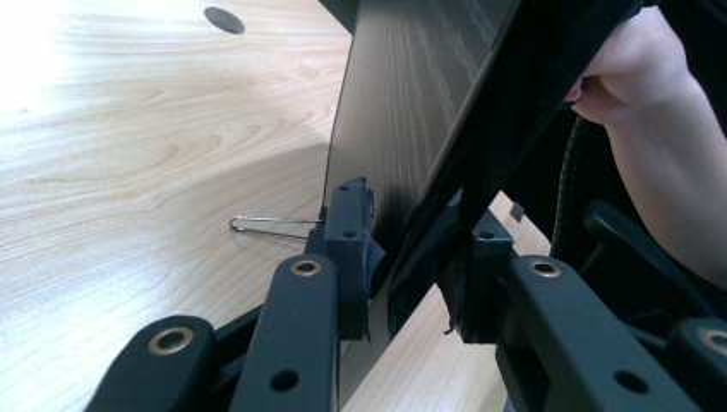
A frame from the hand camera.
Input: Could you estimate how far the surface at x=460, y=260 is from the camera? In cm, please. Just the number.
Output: 8.5
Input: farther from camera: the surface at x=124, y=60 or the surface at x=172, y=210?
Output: surface at x=124, y=60
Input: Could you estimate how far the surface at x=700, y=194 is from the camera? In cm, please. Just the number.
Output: 30.2
